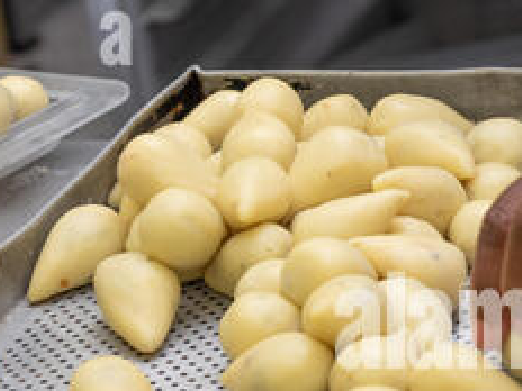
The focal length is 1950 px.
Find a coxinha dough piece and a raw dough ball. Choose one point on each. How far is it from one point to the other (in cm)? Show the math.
Coxinha dough piece: at (462, 380), depth ≈ 76.9 cm
Raw dough ball: at (282, 371), depth ≈ 78.2 cm
Gap across the image ≈ 7.2 cm
Depth gap = 78.2 − 76.9 = 1.3 cm
Straight-line distance = √(gap across the image² + depth gap²) = √(7.2² + 1.3²) = 7.3 cm
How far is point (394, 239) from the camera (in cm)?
84.6
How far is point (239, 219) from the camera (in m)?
0.864
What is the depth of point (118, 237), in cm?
89.4
